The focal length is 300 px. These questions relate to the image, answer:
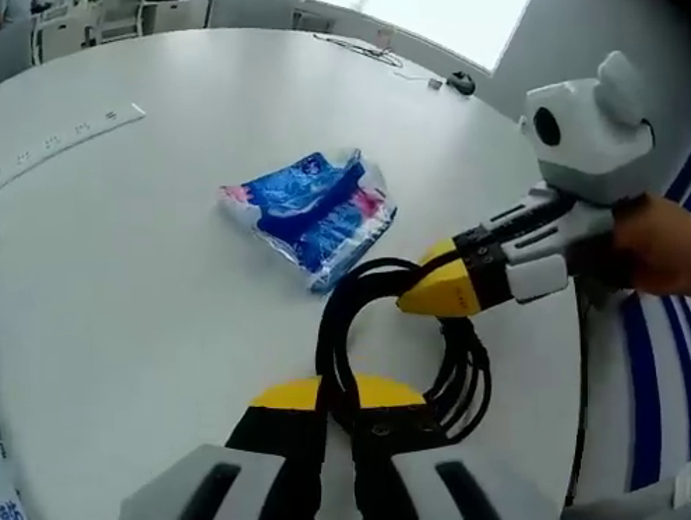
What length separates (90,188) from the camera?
17.0 centimetres

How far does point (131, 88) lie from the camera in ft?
0.952

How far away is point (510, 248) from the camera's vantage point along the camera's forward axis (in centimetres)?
13.7

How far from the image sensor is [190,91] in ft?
1.063

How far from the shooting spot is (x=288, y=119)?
342 mm

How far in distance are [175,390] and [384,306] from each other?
0.144m

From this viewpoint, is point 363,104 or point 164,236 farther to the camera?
point 363,104

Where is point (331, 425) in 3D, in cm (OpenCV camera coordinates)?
(-0.7, 8.6, 13.5)

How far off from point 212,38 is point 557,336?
0.977 m

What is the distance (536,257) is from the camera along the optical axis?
12.3 cm

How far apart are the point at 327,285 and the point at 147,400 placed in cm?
13.1

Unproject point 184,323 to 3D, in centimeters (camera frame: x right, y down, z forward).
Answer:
(-9.0, 3.7, 14.5)

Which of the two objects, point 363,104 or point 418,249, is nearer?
point 418,249

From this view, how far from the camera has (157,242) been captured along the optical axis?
0.555 ft

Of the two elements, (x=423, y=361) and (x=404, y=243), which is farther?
(x=404, y=243)

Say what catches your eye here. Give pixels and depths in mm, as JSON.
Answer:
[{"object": "table", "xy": [134, 278], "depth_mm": 147}]

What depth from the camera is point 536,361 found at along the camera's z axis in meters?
0.217

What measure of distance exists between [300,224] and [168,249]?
0.093 m
